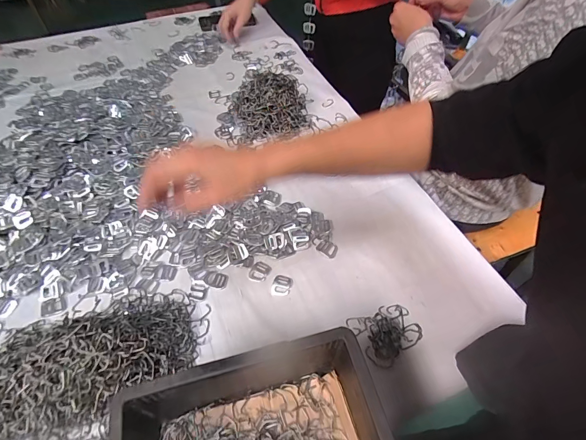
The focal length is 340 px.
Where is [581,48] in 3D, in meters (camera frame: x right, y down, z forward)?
(0.195, -0.115, 0.231)

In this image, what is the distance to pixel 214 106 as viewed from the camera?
2.646ft

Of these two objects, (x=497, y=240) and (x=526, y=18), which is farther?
(x=497, y=240)

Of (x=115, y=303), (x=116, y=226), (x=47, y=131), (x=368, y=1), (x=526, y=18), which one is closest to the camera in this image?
(x=526, y=18)

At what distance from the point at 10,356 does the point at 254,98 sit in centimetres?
58.1

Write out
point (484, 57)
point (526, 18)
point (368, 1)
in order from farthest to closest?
point (368, 1) > point (484, 57) > point (526, 18)

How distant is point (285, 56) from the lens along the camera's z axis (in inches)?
36.39

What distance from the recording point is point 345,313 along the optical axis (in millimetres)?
500

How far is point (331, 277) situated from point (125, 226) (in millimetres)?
353

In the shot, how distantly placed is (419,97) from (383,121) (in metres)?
0.269

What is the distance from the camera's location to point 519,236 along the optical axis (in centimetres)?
75.1

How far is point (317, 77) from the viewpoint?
0.869 meters

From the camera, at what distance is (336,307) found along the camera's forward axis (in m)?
0.505

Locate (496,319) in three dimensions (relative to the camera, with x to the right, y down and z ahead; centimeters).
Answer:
(29.6, 14.5, 50.0)

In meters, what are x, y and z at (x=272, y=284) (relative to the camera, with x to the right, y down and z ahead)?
(-0.032, 0.099, 0.531)

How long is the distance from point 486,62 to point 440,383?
0.424m

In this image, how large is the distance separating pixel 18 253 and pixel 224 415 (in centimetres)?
40.5

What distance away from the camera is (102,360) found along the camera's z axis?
0.383 m

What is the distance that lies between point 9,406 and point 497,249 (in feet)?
2.858

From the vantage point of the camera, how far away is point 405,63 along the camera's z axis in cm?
64.8

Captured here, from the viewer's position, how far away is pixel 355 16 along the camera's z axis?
3.103 ft

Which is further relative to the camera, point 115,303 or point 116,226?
point 116,226

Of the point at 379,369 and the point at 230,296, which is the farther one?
the point at 230,296
